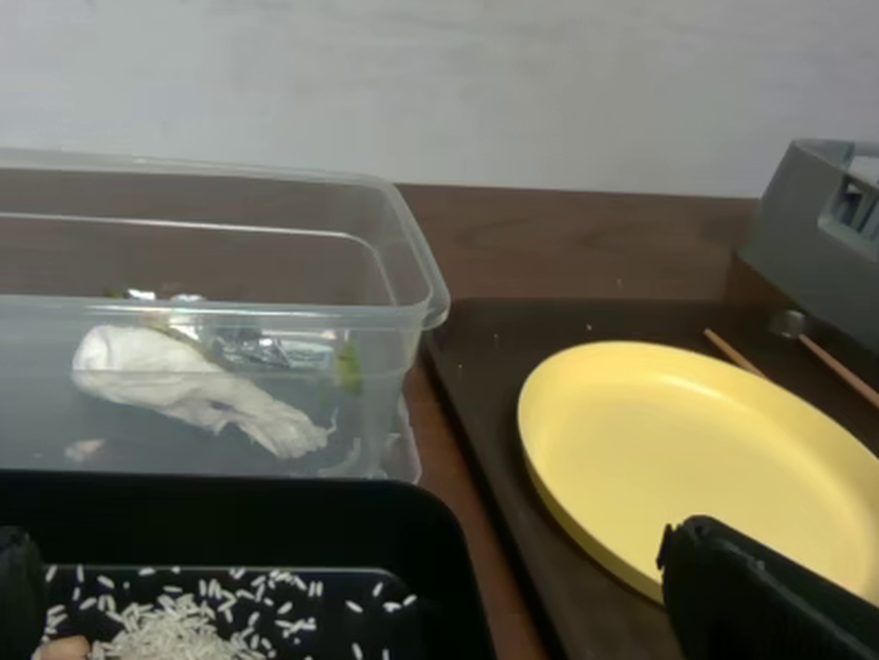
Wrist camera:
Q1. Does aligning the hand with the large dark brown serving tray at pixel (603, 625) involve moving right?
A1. Yes.

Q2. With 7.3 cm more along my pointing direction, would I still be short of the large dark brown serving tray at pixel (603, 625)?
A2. Yes.

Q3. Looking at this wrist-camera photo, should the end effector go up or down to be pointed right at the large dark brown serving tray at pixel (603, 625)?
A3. To face the large dark brown serving tray at pixel (603, 625) head-on, the arm should shift in its camera frame down.

